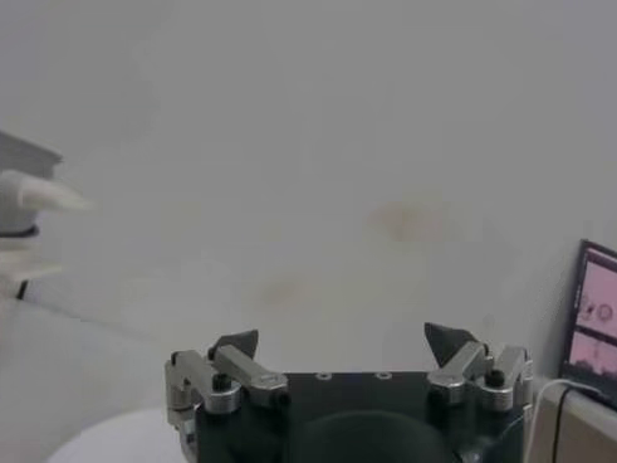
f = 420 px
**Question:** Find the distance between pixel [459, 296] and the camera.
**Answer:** about 71.3 cm

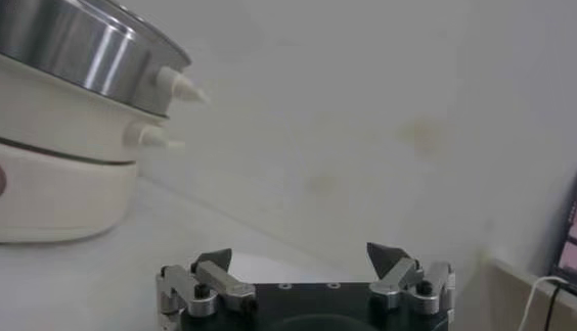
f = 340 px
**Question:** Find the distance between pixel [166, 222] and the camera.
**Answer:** about 50.5 cm

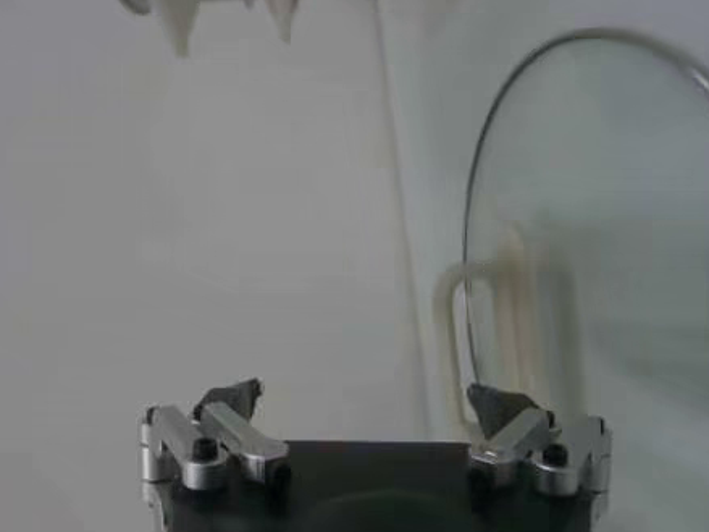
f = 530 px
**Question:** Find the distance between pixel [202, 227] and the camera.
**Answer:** about 58.7 cm

